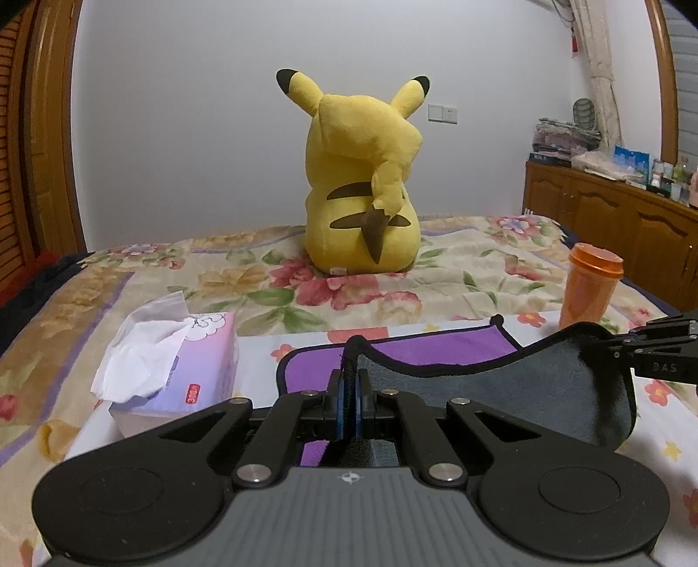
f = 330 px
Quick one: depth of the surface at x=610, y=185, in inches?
41.4 inches.
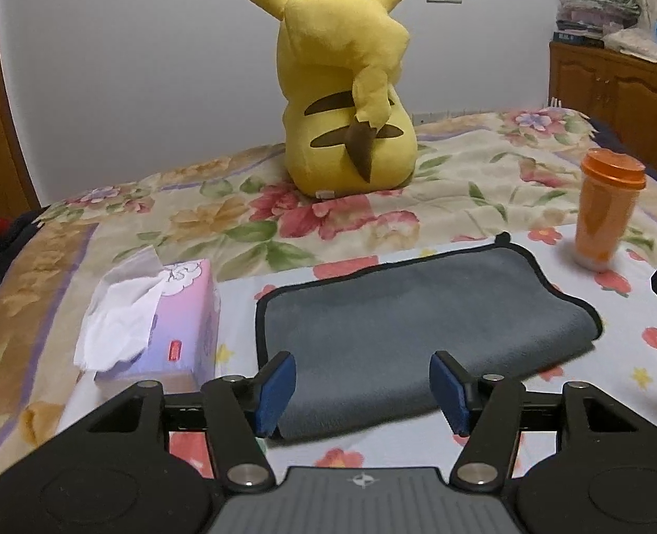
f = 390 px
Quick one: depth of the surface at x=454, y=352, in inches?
11.6 inches.
